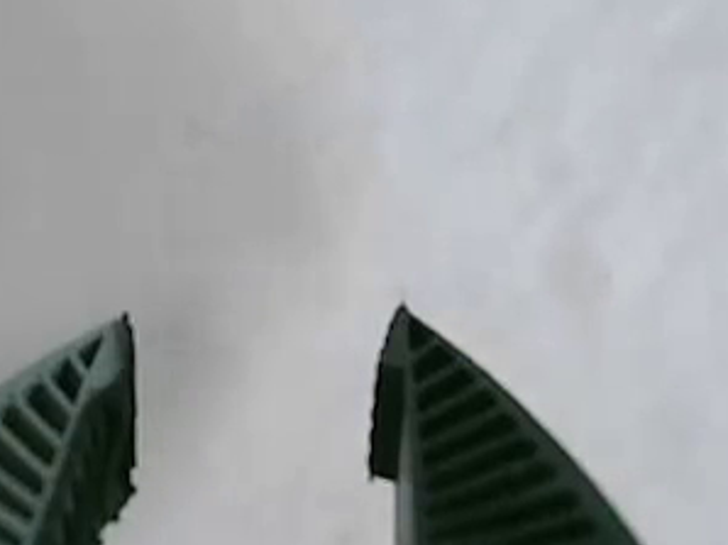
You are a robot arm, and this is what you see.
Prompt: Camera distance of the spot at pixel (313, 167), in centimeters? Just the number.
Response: 14.5

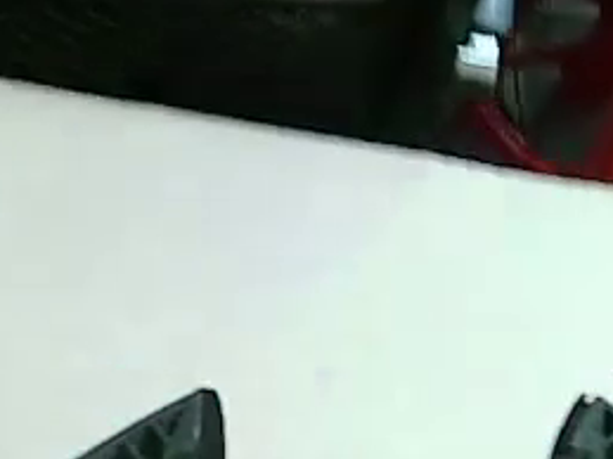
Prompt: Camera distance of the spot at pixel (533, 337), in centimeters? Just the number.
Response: 43.4

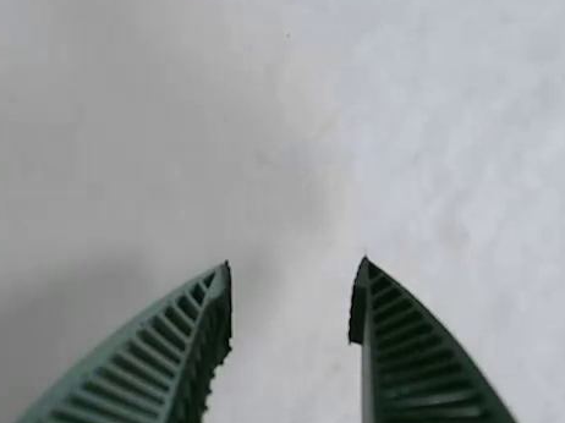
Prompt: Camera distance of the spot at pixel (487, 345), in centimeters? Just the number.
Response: 15.4

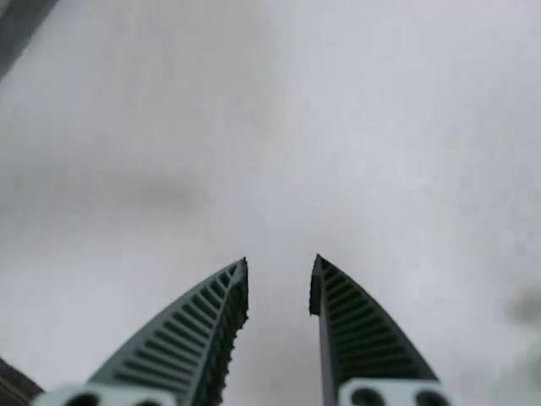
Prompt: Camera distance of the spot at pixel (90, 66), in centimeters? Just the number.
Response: 14.7

